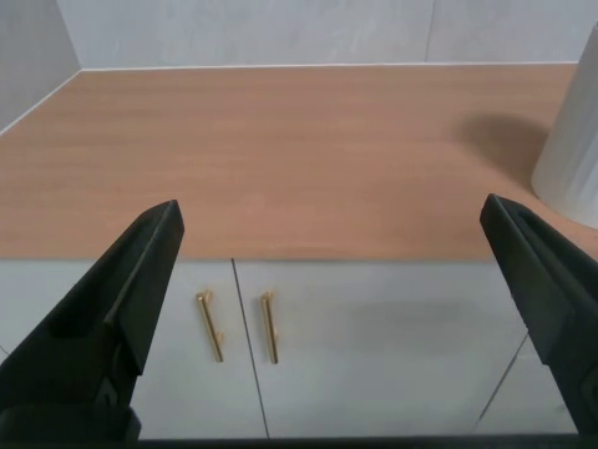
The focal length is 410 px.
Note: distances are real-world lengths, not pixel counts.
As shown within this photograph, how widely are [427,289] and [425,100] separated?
1.386 feet

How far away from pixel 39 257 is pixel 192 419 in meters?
0.52

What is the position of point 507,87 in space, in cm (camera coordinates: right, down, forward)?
(42.1, -27.5, 81.1)

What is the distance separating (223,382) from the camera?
707 mm

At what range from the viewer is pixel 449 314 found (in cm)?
54.7

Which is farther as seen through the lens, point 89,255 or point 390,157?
point 390,157

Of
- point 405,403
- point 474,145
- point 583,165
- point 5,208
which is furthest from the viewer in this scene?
point 405,403

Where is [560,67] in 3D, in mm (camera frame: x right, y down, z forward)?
(581, -348, 891)

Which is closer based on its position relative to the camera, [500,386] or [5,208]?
[5,208]

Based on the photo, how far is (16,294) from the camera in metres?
0.55

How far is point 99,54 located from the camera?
930 mm

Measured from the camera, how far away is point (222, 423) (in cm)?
84.5

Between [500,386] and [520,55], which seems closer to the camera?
[500,386]

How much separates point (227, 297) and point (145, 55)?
67.2 cm

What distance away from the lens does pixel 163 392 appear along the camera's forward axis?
2.447ft

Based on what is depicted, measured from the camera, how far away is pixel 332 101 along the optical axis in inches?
30.62

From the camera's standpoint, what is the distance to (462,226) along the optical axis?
1.548 ft

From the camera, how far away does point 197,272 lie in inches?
19.77

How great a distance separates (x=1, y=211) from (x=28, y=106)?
0.33m

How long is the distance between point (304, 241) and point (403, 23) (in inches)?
25.33

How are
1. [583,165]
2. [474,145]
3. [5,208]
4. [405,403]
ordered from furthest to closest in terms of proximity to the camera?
[405,403] → [474,145] → [5,208] → [583,165]

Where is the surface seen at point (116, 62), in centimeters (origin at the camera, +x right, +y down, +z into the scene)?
(-42.1, -37.2, 94.2)

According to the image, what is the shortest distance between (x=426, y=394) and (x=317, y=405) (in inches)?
8.04
